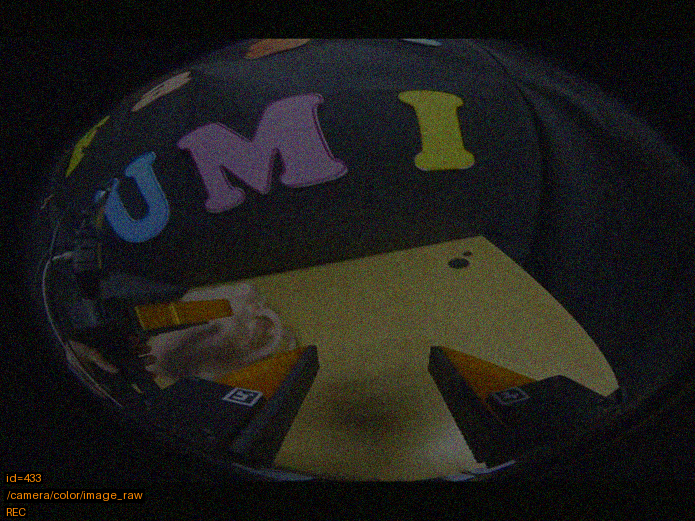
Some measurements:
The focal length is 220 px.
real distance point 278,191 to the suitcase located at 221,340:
38.6 cm
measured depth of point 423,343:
32.9 cm
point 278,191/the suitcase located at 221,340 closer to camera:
The suitcase located at 221,340
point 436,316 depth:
37.4 cm
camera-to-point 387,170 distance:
45.9 cm
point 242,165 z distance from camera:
41.6 cm
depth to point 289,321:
46.9 cm
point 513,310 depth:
32.2 cm
